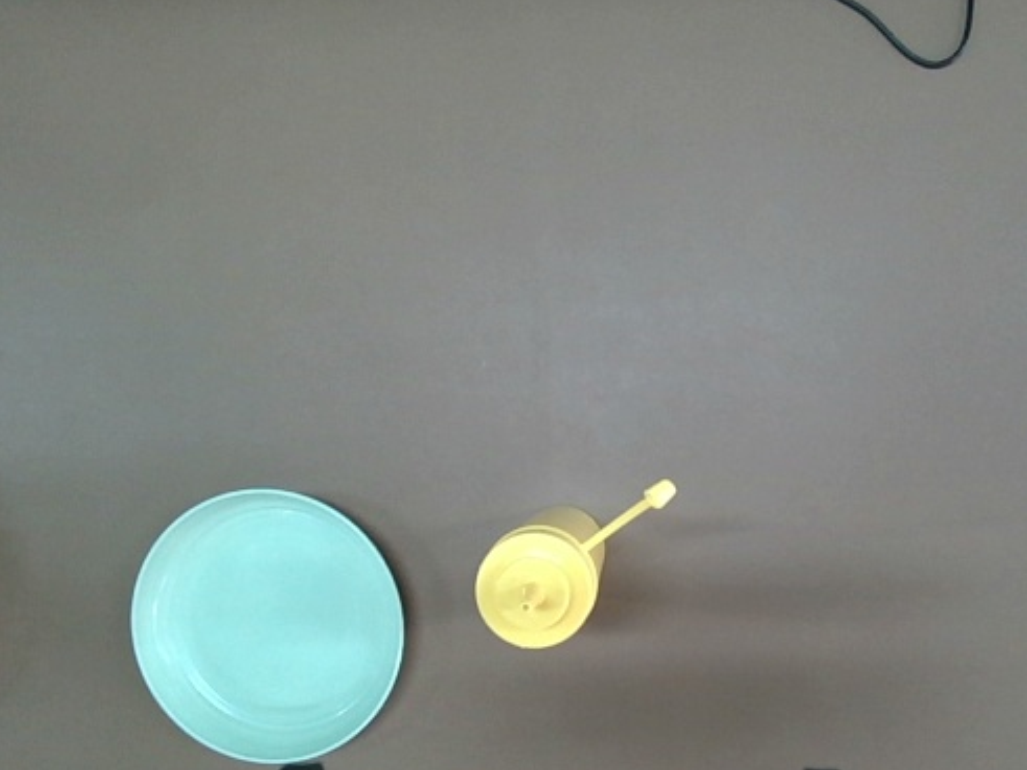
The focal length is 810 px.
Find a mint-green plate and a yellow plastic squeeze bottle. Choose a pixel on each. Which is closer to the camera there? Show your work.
Mint-green plate: pixel (268, 626), depth ≈ 59.2 cm
Yellow plastic squeeze bottle: pixel (538, 580), depth ≈ 41.1 cm
Comparison: 41.1 < 59.2
Closer: yellow plastic squeeze bottle
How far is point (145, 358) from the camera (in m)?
0.590
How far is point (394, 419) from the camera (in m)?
0.584
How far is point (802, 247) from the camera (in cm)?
56.2
